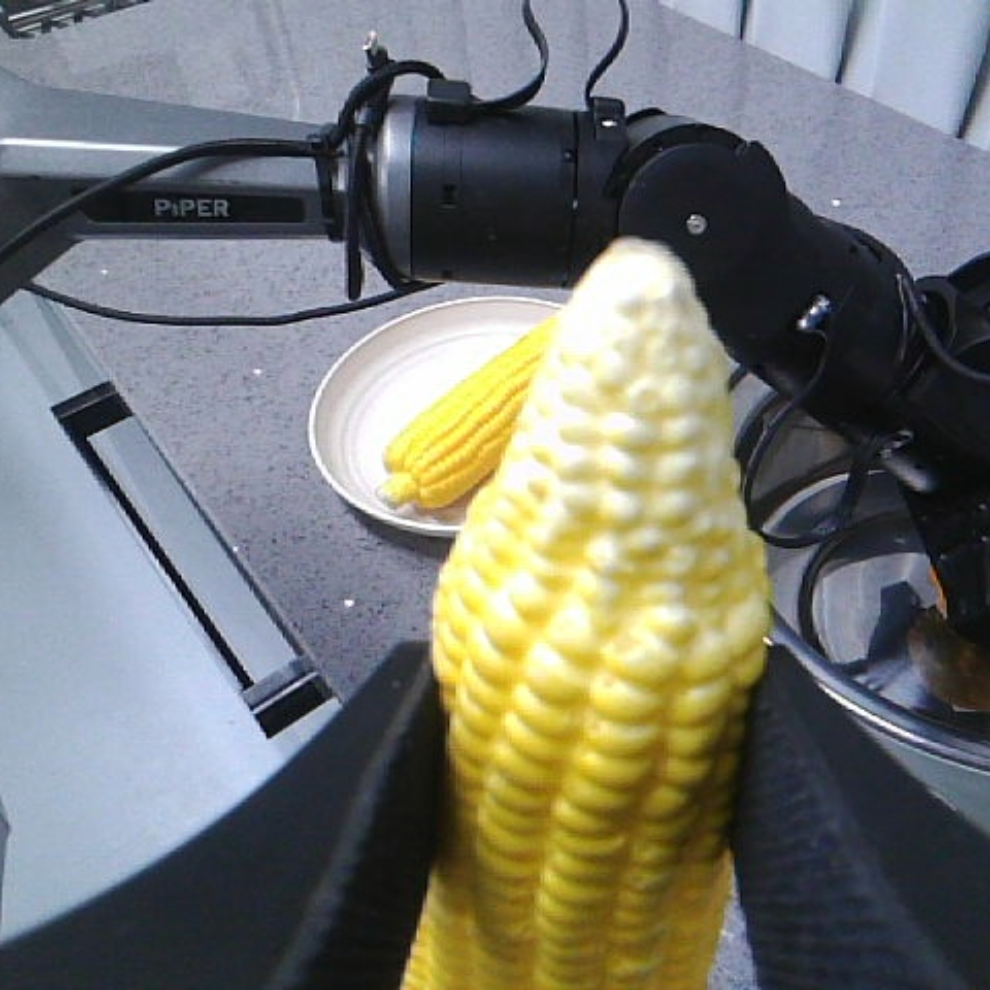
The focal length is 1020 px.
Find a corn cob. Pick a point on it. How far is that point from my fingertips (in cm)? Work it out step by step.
Where the fingertips would meet: pixel (592, 717), depth ≈ 12.0 cm
Corn cob: pixel (603, 613), depth ≈ 9.6 cm
Ahead = object depth − fingertip depth = 9.6 − 12.0 = -2.4 cm
Right of the fingertips ≈ 0.1 cm
Down from the fingertips ≈ -1.6 cm
Distance = √(ahead² + right² + down²) = √((-2.4)² + 0.1² + (-1.6)²) = 2.9 cm
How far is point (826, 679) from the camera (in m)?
0.333
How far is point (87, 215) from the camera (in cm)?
30.2
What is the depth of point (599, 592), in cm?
9.6
